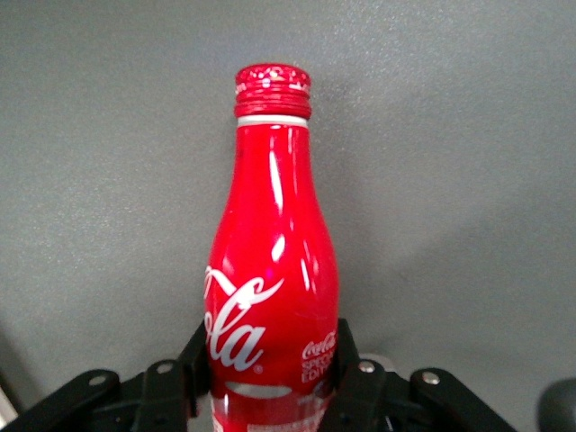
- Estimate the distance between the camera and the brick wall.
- not in frame
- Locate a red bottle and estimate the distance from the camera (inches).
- 270,270, 4.3 inches
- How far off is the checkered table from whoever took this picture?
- not visible
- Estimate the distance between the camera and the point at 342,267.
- 6.3 inches
